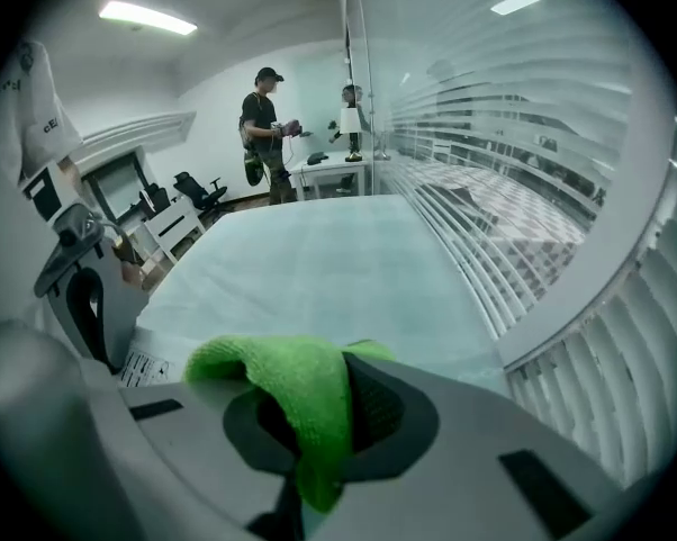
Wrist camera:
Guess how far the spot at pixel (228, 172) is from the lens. Depth: 116.4in.
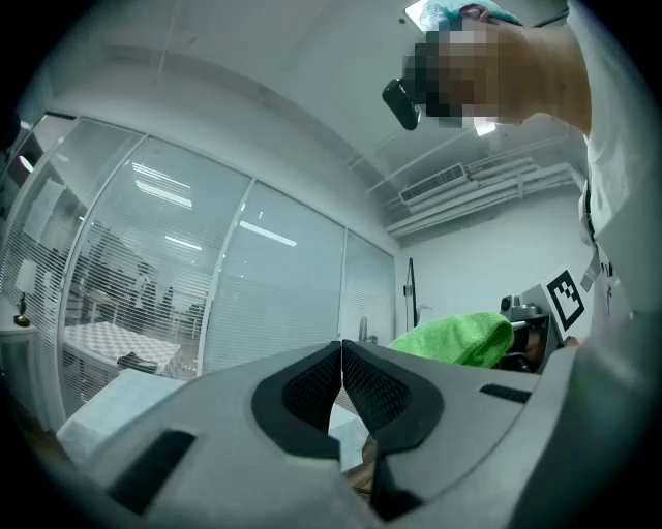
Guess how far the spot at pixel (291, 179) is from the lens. Depth: 56.8in.
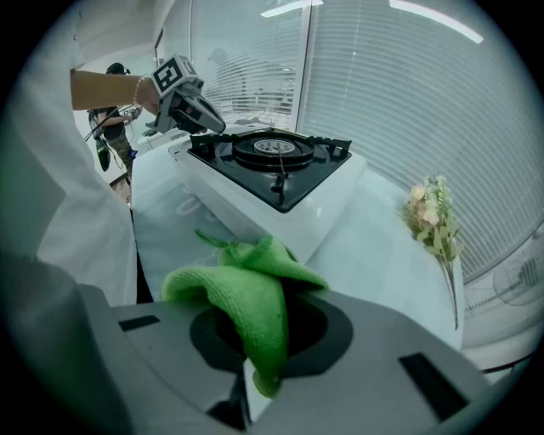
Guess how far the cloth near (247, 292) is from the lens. Depth: 2.6in.
